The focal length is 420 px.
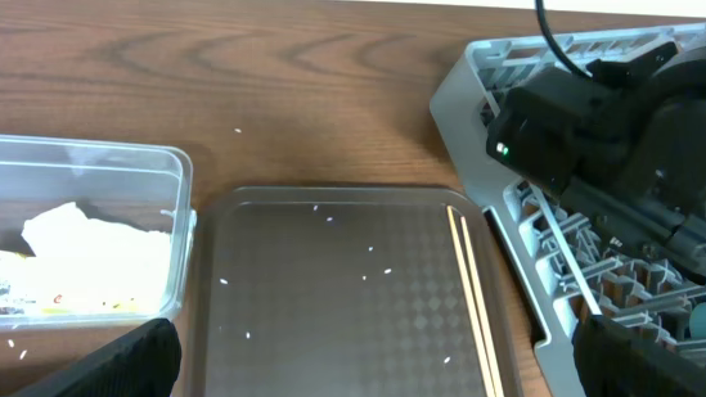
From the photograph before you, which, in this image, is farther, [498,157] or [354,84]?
[354,84]

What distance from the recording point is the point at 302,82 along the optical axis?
511 mm

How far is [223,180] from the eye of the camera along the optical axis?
0.439 meters

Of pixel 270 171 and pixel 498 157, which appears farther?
pixel 270 171

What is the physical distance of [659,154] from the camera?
6.91 inches

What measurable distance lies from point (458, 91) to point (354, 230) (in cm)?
19.8

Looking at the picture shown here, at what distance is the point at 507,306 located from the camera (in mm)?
439

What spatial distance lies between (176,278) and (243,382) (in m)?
0.122

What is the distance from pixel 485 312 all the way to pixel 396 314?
0.311ft

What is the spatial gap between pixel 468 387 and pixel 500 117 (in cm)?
27.1

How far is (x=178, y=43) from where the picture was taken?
1.635 ft

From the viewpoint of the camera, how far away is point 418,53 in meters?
0.568

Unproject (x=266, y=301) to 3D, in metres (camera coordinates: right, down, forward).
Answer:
(-0.079, 0.095, 0.396)

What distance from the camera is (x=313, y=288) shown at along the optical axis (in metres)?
0.408

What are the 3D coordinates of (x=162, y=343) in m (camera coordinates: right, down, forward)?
(-0.040, 0.031, 0.092)

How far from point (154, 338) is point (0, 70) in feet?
1.650

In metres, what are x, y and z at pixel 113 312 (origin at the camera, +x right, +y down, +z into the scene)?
(-0.195, 0.093, 0.353)

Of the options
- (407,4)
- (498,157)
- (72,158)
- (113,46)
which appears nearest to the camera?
(498,157)

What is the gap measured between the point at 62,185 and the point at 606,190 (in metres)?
0.416

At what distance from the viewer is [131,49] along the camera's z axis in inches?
19.00

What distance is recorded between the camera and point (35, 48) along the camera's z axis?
0.461m

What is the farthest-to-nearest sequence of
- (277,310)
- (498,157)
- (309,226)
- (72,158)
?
(309,226) → (277,310) → (72,158) → (498,157)

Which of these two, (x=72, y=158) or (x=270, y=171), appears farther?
(x=270, y=171)
